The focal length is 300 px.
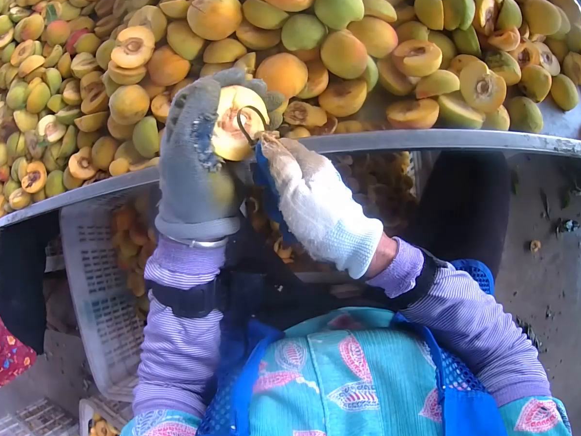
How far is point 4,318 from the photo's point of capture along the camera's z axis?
1.738ft

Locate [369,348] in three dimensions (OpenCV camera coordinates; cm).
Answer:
(6.9, 10.9, 22.9)

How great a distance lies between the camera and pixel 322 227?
0.221 metres

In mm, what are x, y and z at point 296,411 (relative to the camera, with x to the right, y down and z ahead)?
(7, 143, 187)

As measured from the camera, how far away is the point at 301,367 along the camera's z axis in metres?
0.224

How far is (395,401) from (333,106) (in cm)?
30.9

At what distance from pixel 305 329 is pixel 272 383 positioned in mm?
131

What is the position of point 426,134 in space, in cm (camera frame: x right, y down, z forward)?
(15.4, -9.7, 30.3)

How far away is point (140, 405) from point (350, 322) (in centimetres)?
25.3

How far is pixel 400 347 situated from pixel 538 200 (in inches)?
31.13

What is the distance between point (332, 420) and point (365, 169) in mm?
419

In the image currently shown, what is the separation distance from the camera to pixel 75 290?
0.588m

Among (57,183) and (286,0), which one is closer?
(286,0)

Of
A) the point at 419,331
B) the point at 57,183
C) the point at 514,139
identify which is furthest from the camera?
the point at 57,183

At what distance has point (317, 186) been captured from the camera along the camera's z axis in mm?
221

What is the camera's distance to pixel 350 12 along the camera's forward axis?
26.9 centimetres

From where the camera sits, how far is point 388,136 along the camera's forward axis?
1.008ft

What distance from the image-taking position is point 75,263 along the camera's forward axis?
0.614m

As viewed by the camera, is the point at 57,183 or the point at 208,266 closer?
the point at 208,266

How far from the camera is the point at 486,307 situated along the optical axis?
22.8 centimetres

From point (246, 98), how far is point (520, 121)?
0.358 metres

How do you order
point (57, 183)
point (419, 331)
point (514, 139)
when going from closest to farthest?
1. point (419, 331)
2. point (514, 139)
3. point (57, 183)

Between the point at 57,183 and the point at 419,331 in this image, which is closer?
the point at 419,331
